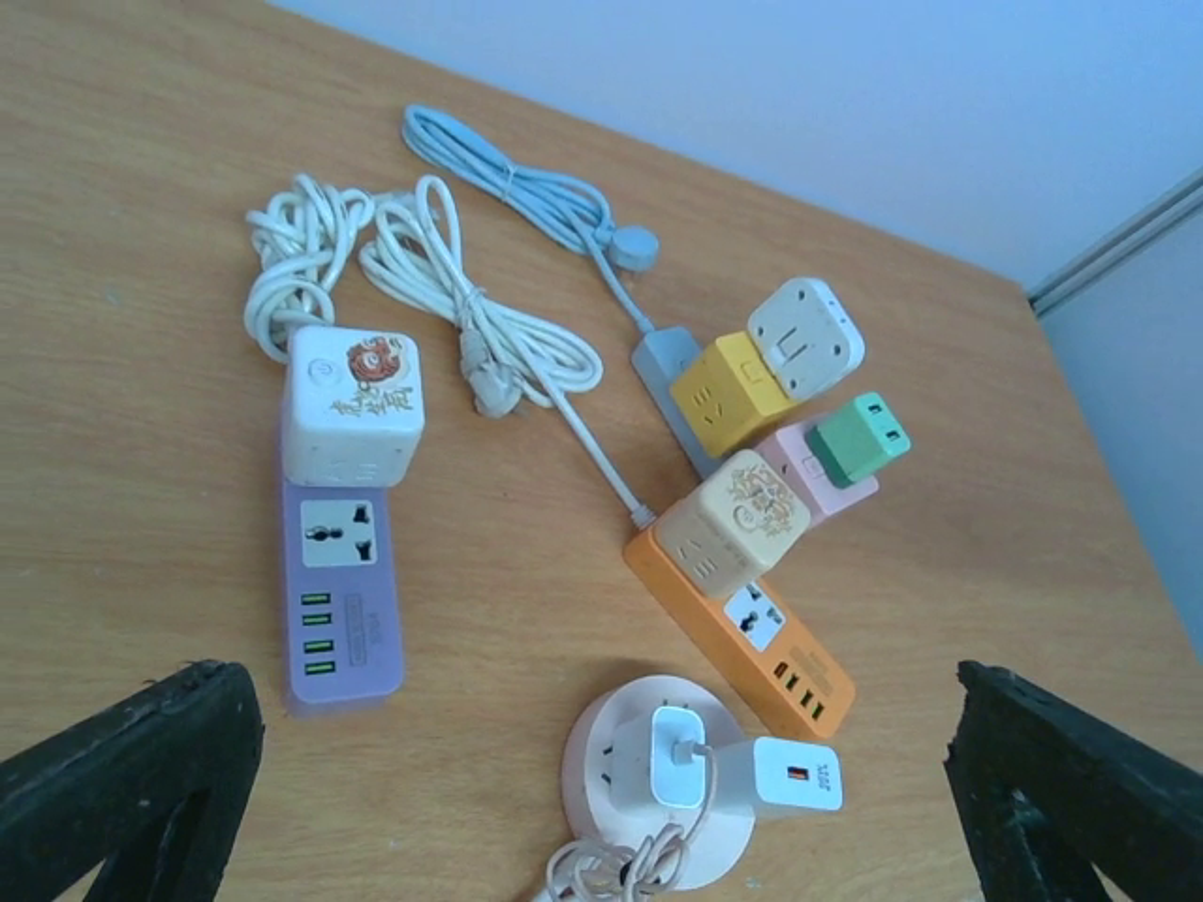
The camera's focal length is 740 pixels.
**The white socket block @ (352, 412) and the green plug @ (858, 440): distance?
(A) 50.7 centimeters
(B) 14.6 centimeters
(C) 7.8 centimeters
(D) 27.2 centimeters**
(D) 27.2 centimeters

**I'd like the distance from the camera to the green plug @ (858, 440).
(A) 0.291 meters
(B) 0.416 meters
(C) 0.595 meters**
(B) 0.416 meters

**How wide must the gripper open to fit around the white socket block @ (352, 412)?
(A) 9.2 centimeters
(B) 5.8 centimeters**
(B) 5.8 centimeters

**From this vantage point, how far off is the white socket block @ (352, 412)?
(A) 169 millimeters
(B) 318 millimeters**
(B) 318 millimeters

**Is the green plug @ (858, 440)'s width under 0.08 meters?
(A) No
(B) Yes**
(B) Yes

